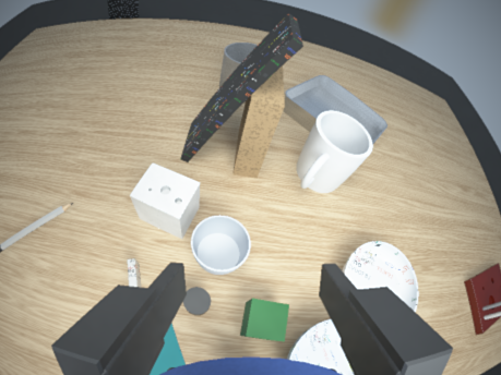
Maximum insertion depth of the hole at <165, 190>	0.8 centimetres
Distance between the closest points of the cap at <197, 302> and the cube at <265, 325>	3.9 centimetres
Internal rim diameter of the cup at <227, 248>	5.9 centimetres
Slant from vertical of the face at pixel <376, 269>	90 degrees
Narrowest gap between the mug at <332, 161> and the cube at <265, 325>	14.9 centimetres
